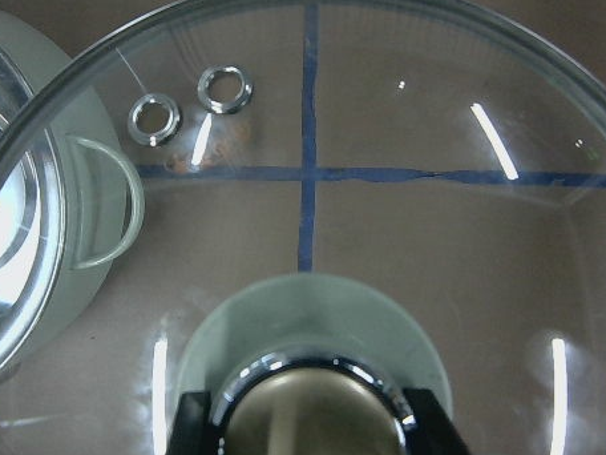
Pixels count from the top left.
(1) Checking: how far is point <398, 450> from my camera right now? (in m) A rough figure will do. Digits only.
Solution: 0.13
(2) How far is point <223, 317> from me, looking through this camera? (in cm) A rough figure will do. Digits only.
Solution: 16
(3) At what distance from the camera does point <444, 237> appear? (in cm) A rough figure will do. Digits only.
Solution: 45
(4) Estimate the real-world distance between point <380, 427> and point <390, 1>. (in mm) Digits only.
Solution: 123
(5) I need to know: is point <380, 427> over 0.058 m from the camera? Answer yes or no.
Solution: Yes
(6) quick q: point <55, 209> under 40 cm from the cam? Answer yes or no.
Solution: Yes
